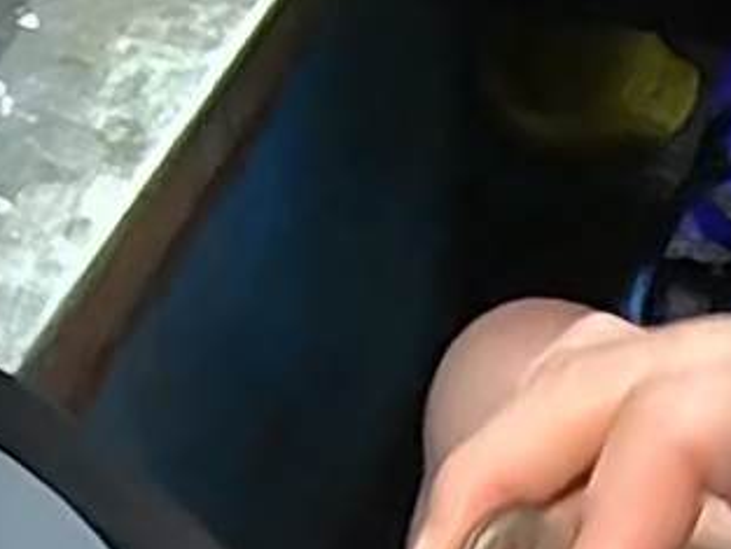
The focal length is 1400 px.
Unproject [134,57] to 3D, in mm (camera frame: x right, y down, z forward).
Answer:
(-79, -74, 472)

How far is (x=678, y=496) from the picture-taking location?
22.2 centimetres

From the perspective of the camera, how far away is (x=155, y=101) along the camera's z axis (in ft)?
1.514

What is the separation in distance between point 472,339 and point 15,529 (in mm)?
418

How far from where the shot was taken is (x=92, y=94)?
18.24 inches

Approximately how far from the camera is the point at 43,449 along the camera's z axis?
0.267 metres

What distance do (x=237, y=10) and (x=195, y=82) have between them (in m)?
0.035

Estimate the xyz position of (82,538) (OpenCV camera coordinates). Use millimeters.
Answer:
(-53, 49, 266)

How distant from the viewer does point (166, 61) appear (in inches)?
18.53

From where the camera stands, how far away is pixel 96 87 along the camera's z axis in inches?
18.29

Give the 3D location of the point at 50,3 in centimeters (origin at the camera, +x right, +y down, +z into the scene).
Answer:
(-11.2, -9.6, 48.8)

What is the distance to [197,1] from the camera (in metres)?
0.486

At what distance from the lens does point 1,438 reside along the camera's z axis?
26.3cm

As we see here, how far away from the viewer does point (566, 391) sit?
0.792ft
